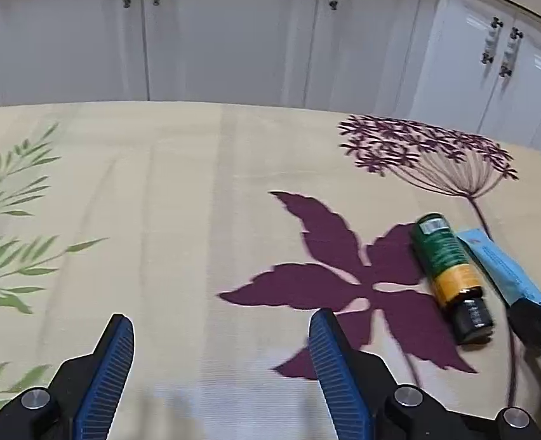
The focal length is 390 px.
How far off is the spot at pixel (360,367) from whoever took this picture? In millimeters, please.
about 91 millimeters
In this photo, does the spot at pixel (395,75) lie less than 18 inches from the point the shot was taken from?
no
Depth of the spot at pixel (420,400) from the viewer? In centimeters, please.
about 7.7 centimeters
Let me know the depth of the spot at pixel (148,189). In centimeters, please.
about 22.4 centimeters
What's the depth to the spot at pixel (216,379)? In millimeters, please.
about 145 millimeters
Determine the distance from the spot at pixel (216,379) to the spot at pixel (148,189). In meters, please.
about 0.125 meters
